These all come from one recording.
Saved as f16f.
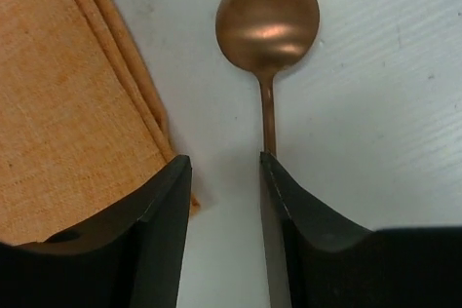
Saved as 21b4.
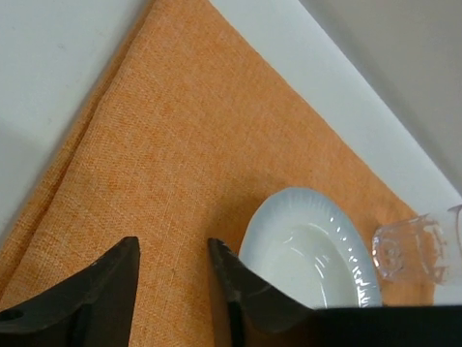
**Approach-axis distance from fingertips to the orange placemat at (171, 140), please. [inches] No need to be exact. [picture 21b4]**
~5 in.

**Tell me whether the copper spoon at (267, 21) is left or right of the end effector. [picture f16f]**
Right.

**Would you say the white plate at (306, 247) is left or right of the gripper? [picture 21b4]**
Right.

